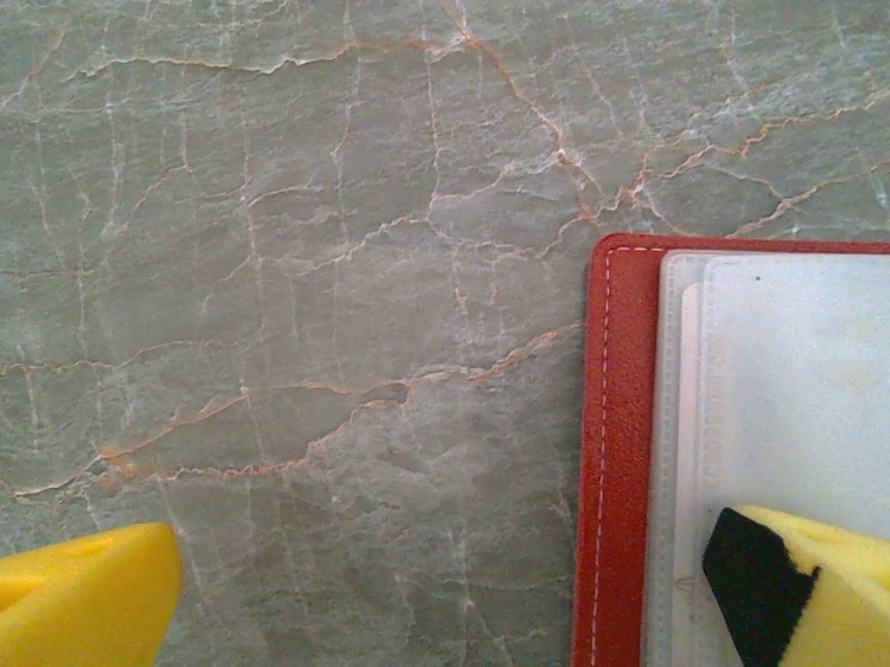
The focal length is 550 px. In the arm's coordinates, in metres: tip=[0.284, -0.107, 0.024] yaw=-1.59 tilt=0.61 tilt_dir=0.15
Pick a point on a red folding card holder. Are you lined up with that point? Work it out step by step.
Red folding card holder: at (626, 264)
Spot straight below the gripper: (456, 518)
Gap right in the picture ≈ 0.035 m
Gap up in the picture ≈ 0.051 m
Picture right, in the arm's axes = (cos(yaw), sin(yaw)) = (cos(-1.59), sin(-1.59)) = (-0.019, -1.000)
Picture up, in the arm's axes = (-sin(yaw), cos(yaw)) = (1.000, -0.019)
Move = gap right × picture right + gap up × picture up = 0.035 × (-0.019, -1.000) + 0.051 × (1.000, -0.019) = (0.050, -0.036) m
Goal = tip + move = (0.284, -0.107) + (0.050, -0.036) = (0.334, -0.143) m
Length of the move = √(0.050² + (-0.036)²) = 0.062 m
Lined up (within 0.02 m)? 0.062 ≥ 0.02, so no
